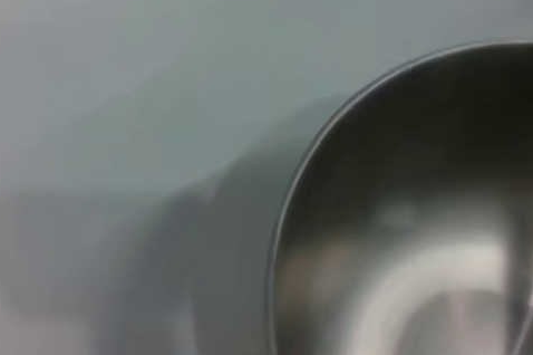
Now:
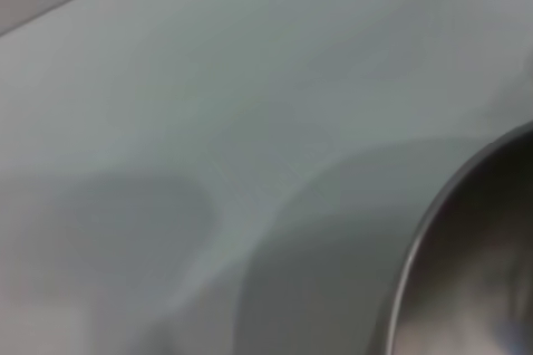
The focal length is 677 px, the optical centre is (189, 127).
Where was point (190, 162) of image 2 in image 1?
[268, 3]
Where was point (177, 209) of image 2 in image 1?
[256, 35]
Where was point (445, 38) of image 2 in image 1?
out of view
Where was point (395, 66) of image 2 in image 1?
out of view
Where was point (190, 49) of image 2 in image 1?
out of view
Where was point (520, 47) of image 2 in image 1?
out of view
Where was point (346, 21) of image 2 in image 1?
out of view
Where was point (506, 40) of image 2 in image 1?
out of view
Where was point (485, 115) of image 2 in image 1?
out of view
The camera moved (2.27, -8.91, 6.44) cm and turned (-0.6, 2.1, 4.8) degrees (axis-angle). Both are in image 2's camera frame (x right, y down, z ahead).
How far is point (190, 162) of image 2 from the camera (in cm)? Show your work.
In image 1: (268, 3)
Lens distortion: small
Without the rotation = (268, 3) rotated by (0.6, -2.1, -4.8) degrees = (232, -9)
Disparity in y = -9 − 162 = -171 px
Pixels from centre = -9 − 127 = -136 px
Depth = (focal length × move down − pixels from centre × move ahead) ÷ disparity = (677 × (-8.91) − (-136) × 6.44) ÷ (-171) = (-6032.07 − (-875.84)) ÷ (-171) = -5156.23 ÷ (-171) = 30.2 cm
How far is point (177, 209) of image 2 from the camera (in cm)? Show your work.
In image 1: (256, 35)
Lens distortion: small
Without the rotation = (256, 35) rotated by (0.6, -2.1, -4.8) degrees = (223, 24)
Disparity in y = 24 − 209 = -185 px
Pixels from centre = 24 − 127 = -103 px
Depth = (focal length × move down − pixels from centre × move ahead) ÷ disparity = (677 × (-8.91) − (-103) × 6.44) ÷ (-185) = (-6032.07 − (-663.32)) ÷ (-185) = -5368.75 ÷ (-185) = 29.0 cm
